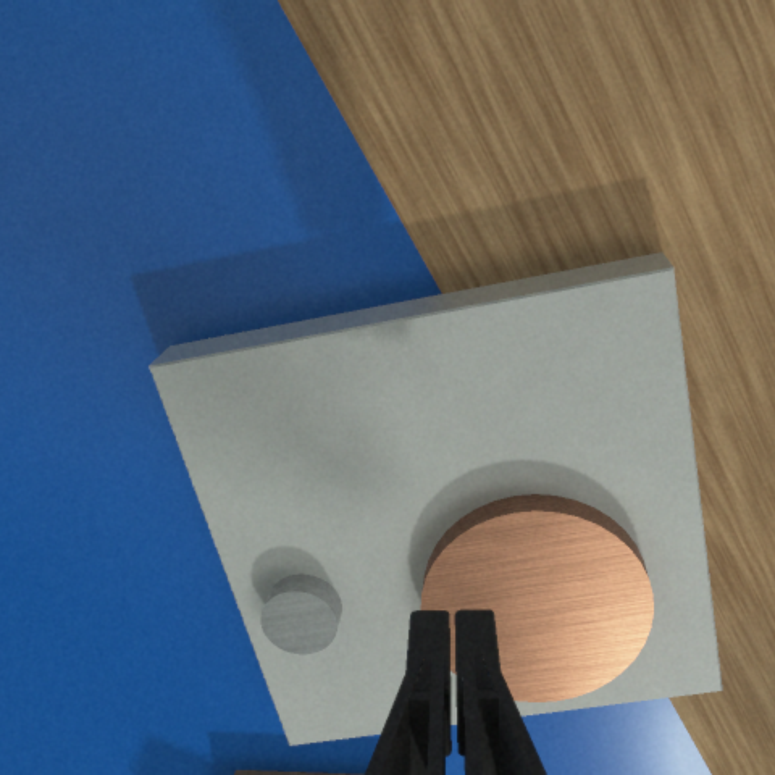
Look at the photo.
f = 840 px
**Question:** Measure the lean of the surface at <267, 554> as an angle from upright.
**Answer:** Around 90°

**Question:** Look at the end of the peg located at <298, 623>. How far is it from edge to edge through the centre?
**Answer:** Around 1.9 centimeters

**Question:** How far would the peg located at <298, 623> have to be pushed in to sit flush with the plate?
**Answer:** Around 0.7 centimeters

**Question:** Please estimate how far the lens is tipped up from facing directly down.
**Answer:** Around 24°

